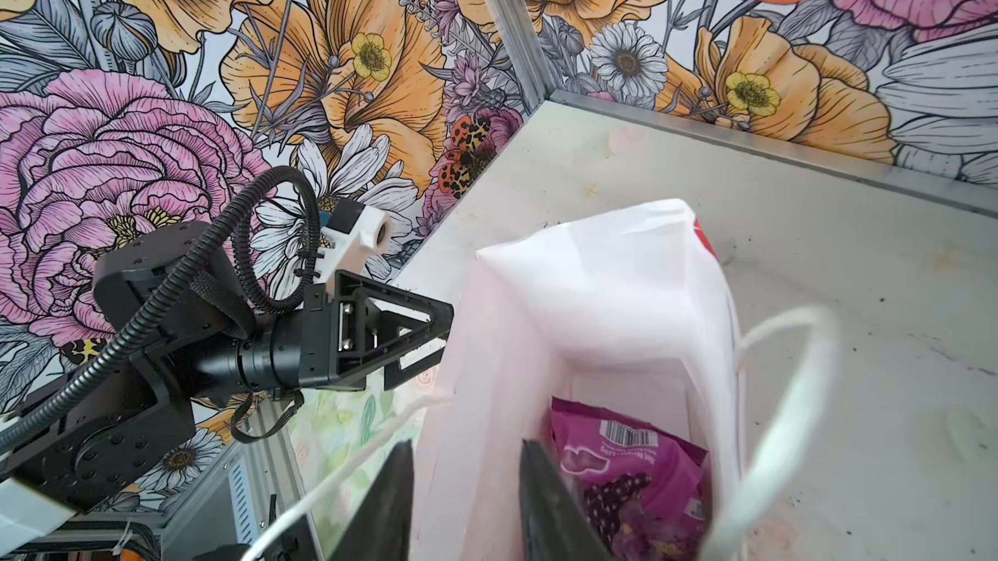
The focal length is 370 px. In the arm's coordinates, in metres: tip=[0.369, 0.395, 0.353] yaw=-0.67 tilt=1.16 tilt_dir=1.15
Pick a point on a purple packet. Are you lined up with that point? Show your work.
Purple packet: at (635, 470)
Spot straight below the gripper: (631, 511)
Error right in the image ≈ 0.010 m
Error up in the image ≈ 0.024 m
Image right, in the arm's axes = (cos(yaw), sin(yaw)) = (cos(-0.67), sin(-0.67)) = (0.784, -0.621)
Image up, in the arm's axes = (-sin(yaw), cos(yaw)) = (0.621, 0.784)
Move = error right × image right + error up × image up = 0.010 × (0.784, -0.621) + 0.024 × (0.621, 0.784) = (0.023, 0.013) m
Goal = tip + move = (0.369, 0.395) + (0.023, 0.013) = (0.392, 0.408) m
Distance to move = √(0.023² + 0.013²) = 0.026 m
Lined up (within 0.02 m)? 0.026 ≥ 0.02, so no
